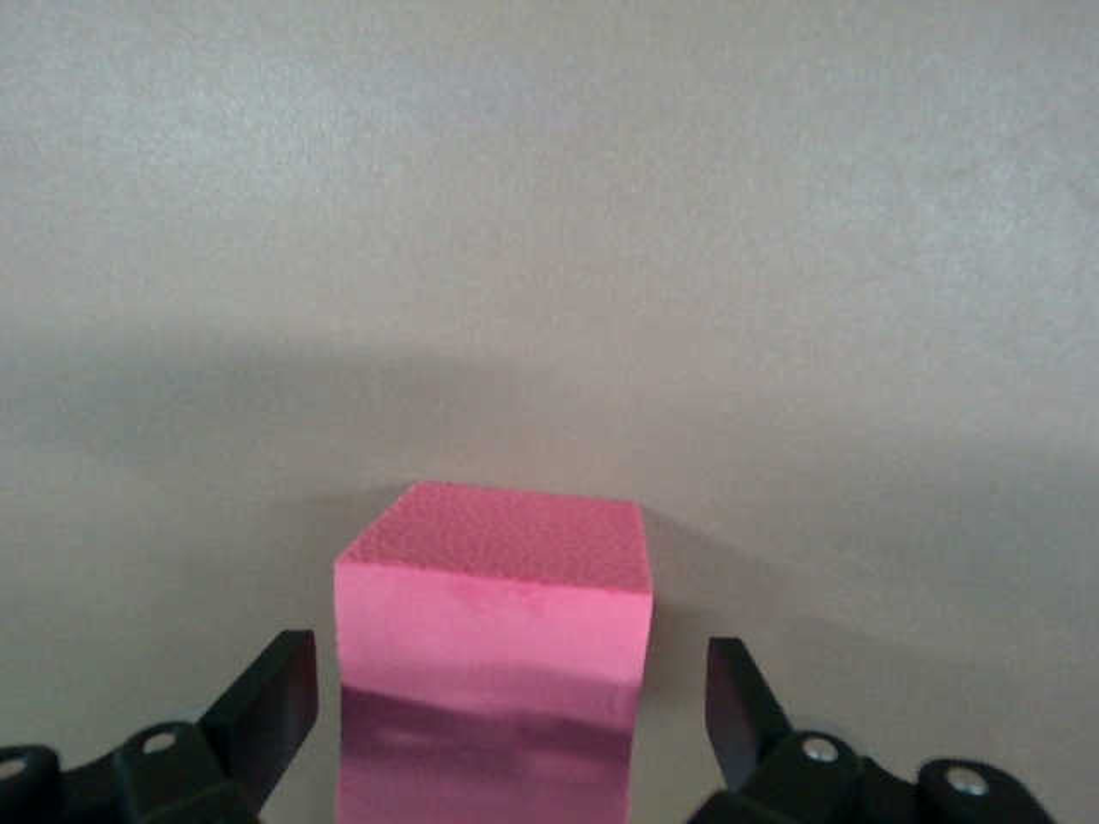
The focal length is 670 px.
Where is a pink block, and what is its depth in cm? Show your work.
Position in the image: (493, 608)
Opposite edges: (339, 653), (644, 653)
Apparent size = 644 − 339 = 305 px
Physical size ≈ 5.8 cm
Depth = focal length × physical size ÷ apparent size = 670 × 5.8 ÷ 305 = 12.7 cm
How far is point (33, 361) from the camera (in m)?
0.185
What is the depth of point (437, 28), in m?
0.161
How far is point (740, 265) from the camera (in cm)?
16.4
